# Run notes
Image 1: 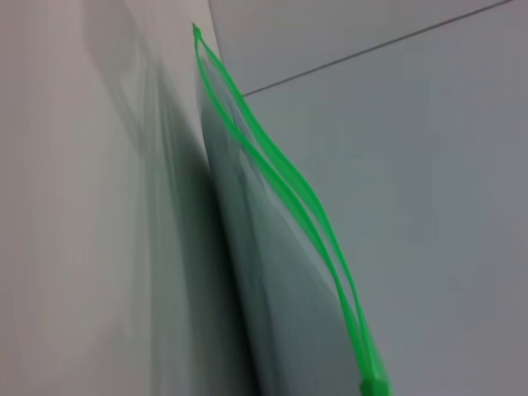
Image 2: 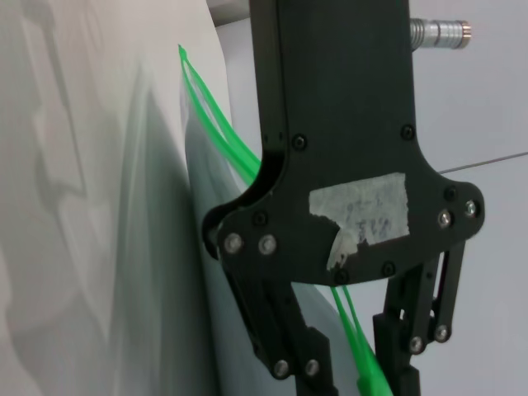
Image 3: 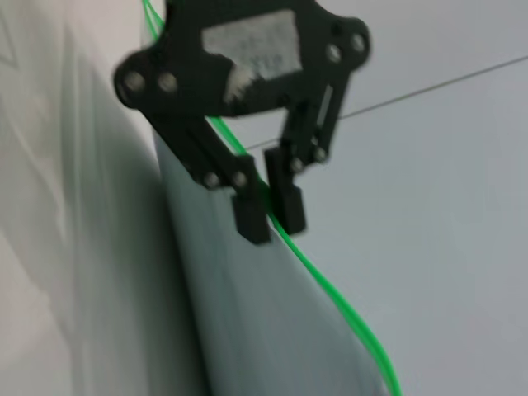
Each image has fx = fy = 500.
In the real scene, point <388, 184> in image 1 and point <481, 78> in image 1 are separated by 142 millimetres, point to point.
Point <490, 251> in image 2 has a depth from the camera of 505 millimetres.
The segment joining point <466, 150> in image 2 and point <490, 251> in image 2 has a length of 116 millimetres.
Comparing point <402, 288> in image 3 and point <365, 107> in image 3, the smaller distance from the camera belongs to point <402, 288> in image 3.
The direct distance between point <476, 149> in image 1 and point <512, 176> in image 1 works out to 42 millimetres.
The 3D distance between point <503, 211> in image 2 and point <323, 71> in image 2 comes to 449 millimetres.
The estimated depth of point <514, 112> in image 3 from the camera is 517 millimetres.
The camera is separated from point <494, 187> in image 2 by 527 millimetres.
